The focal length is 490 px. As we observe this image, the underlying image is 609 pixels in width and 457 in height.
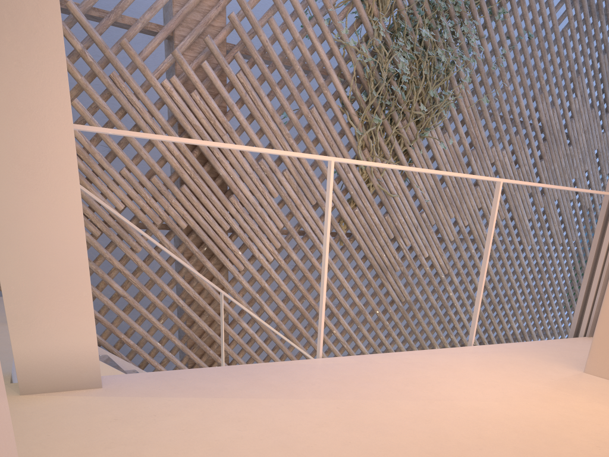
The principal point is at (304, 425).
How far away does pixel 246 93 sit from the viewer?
2.28 metres

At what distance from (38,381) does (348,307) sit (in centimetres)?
231

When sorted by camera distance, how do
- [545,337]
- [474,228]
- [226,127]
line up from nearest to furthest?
1. [226,127]
2. [474,228]
3. [545,337]

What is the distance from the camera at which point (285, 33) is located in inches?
142

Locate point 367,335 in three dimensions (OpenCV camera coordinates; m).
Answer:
(0.41, -0.59, 3.19)

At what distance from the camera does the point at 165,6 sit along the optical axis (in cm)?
214

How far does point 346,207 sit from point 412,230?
21.7 inches

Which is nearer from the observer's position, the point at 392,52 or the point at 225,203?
the point at 225,203

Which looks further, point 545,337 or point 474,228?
point 545,337

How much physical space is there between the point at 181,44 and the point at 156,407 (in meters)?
2.02

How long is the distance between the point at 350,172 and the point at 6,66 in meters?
2.24

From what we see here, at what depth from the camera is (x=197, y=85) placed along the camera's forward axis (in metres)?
2.16

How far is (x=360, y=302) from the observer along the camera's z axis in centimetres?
307

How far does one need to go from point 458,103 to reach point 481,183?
0.52 m

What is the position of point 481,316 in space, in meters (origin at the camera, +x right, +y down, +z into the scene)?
(1.37, -0.84, 3.78)

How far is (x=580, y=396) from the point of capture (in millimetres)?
1125

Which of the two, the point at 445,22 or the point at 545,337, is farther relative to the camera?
the point at 545,337

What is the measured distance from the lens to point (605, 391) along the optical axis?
1.18 meters

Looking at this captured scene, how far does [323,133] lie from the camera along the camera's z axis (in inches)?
101

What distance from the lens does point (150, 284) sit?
93.9 inches

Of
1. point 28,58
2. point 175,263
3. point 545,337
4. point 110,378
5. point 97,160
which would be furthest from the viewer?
point 545,337

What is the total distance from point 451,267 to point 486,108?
971 mm

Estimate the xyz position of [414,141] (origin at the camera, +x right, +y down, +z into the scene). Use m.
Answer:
(0.64, -1.65, 2.85)
